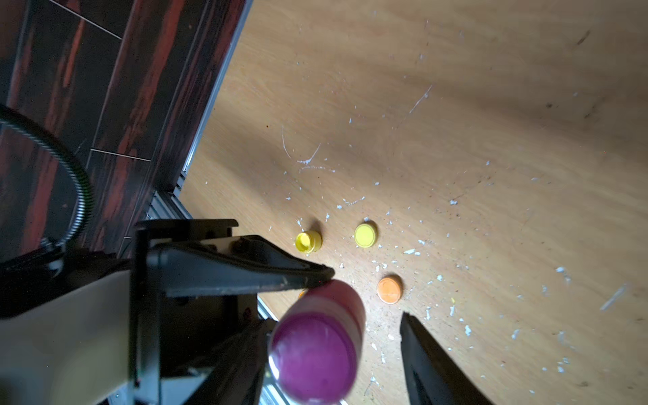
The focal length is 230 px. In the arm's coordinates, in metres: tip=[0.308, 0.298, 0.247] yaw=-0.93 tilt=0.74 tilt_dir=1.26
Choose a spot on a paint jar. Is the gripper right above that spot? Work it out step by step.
Paint jar: pixel (316, 353)
Where the gripper would land: (329, 329)
Error right in the image ≈ 0.005 m (measured in the arm's xy plane; from this camera angle, the point appears left of the landing spot)
Error up in the image ≈ 0.000 m
Image right, in the arm's axes = (cos(yaw), sin(yaw)) = (cos(-0.93), sin(-0.93)) = (0.598, -0.802)
Image up, in the arm's axes = (-sin(yaw), cos(yaw)) = (0.802, 0.598)
Move = error right × image right + error up × image up = 0.005 × (0.598, -0.802) + 0.000 × (0.802, 0.598) = (0.003, -0.004) m
Goal = tip + move = (0.308, 0.298) + (0.003, -0.004) = (0.311, 0.294) m
Length of the move = √(0.003² + (-0.004)²) = 0.005 m
Lined up (within 0.02 m)? 0.005 < 0.02, so yes
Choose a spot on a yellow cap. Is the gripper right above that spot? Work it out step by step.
Yellow cap: pixel (365, 235)
Where the gripper would land: (329, 329)
Error right in the image ≈ -0.062 m (measured in the arm's xy plane; from this camera angle, the point appears right of the landing spot)
Error up in the image ≈ 0.031 m
Image right, in the arm's axes = (cos(yaw), sin(yaw)) = (cos(-0.93), sin(-0.93)) = (0.598, -0.802)
Image up, in the arm's axes = (-sin(yaw), cos(yaw)) = (0.802, 0.598)
Move = error right × image right + error up × image up = -0.062 × (0.598, -0.802) + 0.031 × (0.802, 0.598) = (-0.012, 0.068) m
Goal = tip + move = (0.308, 0.298) + (-0.012, 0.068) = (0.296, 0.366) m
Length of the move = √((-0.012)² + 0.068²) = 0.069 m
Lined up (within 0.02 m)? 0.069 ≥ 0.02, so no
